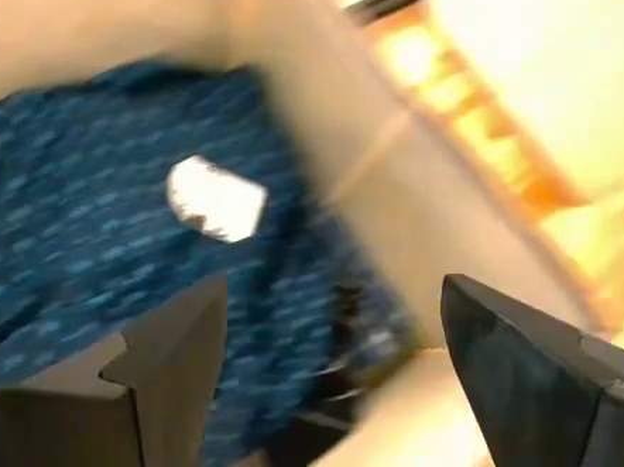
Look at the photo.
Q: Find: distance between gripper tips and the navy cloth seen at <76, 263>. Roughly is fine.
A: Looks like 18 centimetres.
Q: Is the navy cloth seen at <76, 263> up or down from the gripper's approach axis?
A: The gripper should go down.
